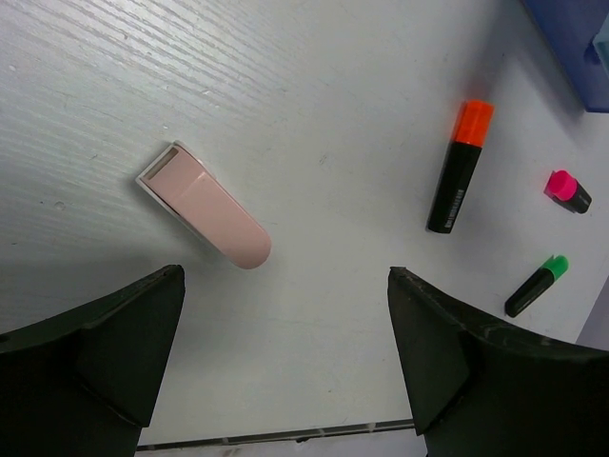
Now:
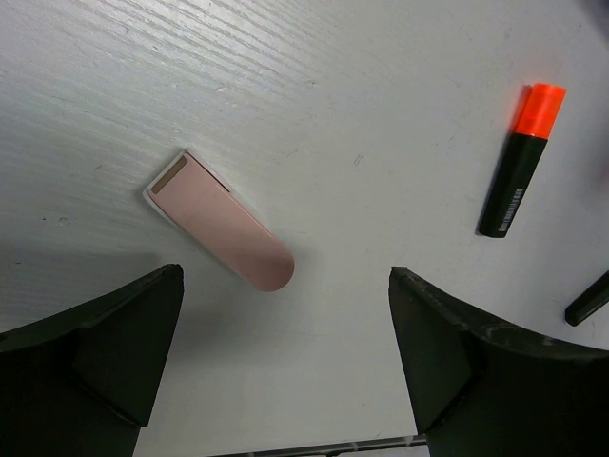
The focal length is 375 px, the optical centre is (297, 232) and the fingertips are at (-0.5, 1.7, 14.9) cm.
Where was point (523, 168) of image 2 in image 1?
[463, 171]
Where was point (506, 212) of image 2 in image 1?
[450, 211]
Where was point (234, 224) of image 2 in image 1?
[219, 206]
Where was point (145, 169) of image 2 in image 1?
[136, 160]
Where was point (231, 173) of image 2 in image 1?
[213, 167]
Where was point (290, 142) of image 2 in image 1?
[265, 141]
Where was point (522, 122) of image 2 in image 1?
[461, 132]
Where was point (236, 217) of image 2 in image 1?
[221, 201]
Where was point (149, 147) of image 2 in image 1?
[141, 140]
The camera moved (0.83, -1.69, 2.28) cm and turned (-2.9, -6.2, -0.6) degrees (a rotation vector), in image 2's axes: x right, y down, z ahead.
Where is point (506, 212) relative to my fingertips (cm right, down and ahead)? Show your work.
Match in image 1: (450, 211)
Lens distortion: small
Without the rotation = (450, 211) rotated by (2.9, 6.2, 0.6) degrees = (501, 192)
Disparity in y = 192 - 212 = -20 px
Pixels from centre = 192 - 232 = -40 px
Depth = (focal length * move down - pixels from centre * move ahead) / disparity = (375 * (-1.69) - (-40) * 2.28) / (-20) = (-633.75 - (-91.2)) / (-20) = -542.55 / (-20) = 27.1 cm
Right of the camera ~ 15.3 cm
Down from the camera ~ -1.4 cm
Offset = (right, down, depth) - fingertips = (15.3, -1.4, 27.1) - (-0.5, 1.7, 14.9) = (15.8, -3.1, 12.2) cm
Between the fingers? no
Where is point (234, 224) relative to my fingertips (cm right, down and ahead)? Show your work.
Match in image 1: (219, 206)
Lens distortion: small
Without the rotation = (219, 206) rotated by (2.9, 6.2, 0.6) degrees = (261, 187)
Disparity in y = 187 - 224 = -37 px
Pixels from centre = 187 - 232 = -45 px
Depth = (focal length * move down - pixels from centre * move ahead) / disparity = (375 * (-1.69) - (-45) * 2.28) / (-37) = (-633.75 - (-102.6)) / (-37) = -531.15 / (-37) = 14.4 cm
Right of the camera = (x - centre x) * depth / focal length = (234 - 297) * 14.4 / 375 = -2.4 cm
Down from the camera = (y - centre y) * depth / focal length = (224 - 232) * 14.4 / 375 = -0.3 cm
Offset = (right, down, depth) - fingertips = (-2.4, -0.3, 14.4) - (-0.5, 1.7, 14.9) = (-1.9, -2.0, -0.5) cm
Between the fingers? maybe
